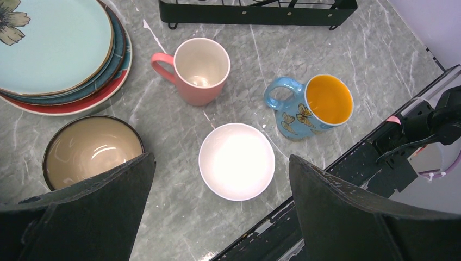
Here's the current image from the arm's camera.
Prompt: The brown bowl at pixel [97, 142] is on the left or the right of the end effector?
Response: Should be left.

Prompt: From the tips of the fingers, how far is it to the rack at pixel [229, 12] (millimetres)? No need to be exact.
Response: The rack is 385 millimetres away.

Prompt: Does the mug at pixel [199, 62] sit on the left-hand side of the gripper in this picture? Yes or no?
Response: yes

Prompt: Checking alignment with the white bowl at pixel [236, 155]: does the arm go left or right?
Response: Easy: right.

Prompt: How far forward along the gripper's pointing direction does the mug at pixel [199, 62] sit relative to the gripper's fingertips (millimetres)? No need to be exact.
Response: Roughly 253 millimetres ahead of the tips.

Prompt: What's the forward offset of the brown bowl at pixel [97, 142] from the fingertips along the tool axis (millimetres)? No need to be exact.
Response: About 123 millimetres.

